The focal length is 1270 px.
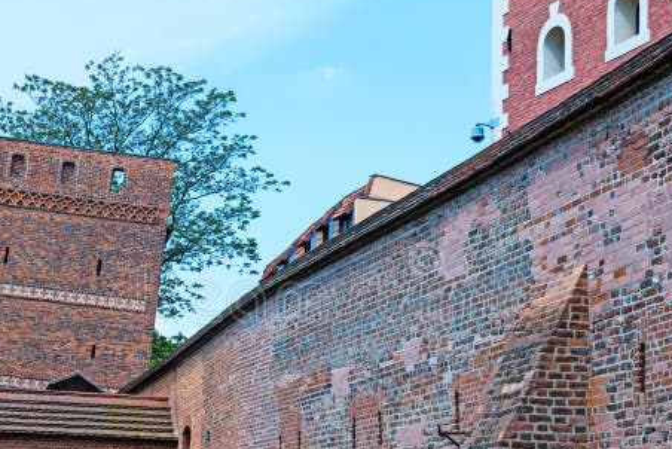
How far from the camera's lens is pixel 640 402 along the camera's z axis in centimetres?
1127

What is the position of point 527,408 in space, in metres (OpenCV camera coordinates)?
(1.79, 1.72, 11.88)

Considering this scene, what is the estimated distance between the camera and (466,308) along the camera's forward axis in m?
14.7

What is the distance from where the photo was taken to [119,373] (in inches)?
1427

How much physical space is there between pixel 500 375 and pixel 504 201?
2.38m

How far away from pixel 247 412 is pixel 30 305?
50.3ft

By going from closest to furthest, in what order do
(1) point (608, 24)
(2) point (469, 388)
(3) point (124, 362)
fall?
(2) point (469, 388) → (1) point (608, 24) → (3) point (124, 362)

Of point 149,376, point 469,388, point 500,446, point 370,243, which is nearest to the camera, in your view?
point 500,446

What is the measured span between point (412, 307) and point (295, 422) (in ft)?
14.6

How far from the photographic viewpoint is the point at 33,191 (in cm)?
3662

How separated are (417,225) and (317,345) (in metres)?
3.57

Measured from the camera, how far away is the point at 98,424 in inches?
1052

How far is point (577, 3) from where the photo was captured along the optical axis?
24377mm

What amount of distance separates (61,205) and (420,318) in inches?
906

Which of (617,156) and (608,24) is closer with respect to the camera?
(617,156)

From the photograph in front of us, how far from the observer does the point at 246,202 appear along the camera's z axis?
42316mm

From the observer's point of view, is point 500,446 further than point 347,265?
No

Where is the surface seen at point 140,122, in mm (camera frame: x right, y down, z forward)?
(-6504, -3381, 42521)

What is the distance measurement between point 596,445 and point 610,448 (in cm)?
21

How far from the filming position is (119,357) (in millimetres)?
36352

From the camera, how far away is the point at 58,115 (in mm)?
42180

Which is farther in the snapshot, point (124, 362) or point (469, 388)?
point (124, 362)

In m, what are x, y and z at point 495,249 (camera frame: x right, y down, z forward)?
(1.78, 0.27, 14.22)
